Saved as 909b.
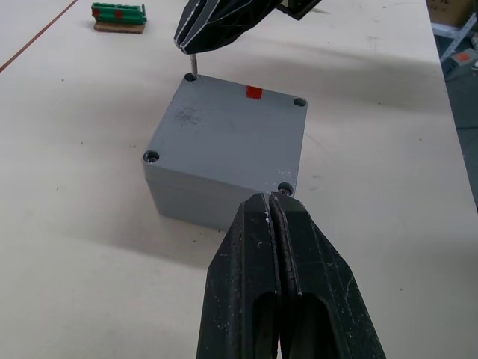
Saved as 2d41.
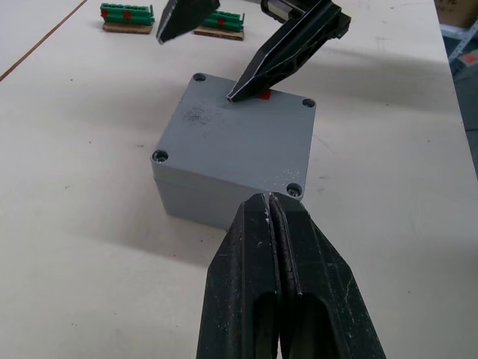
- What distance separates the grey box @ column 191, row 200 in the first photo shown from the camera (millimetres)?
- 153 millimetres
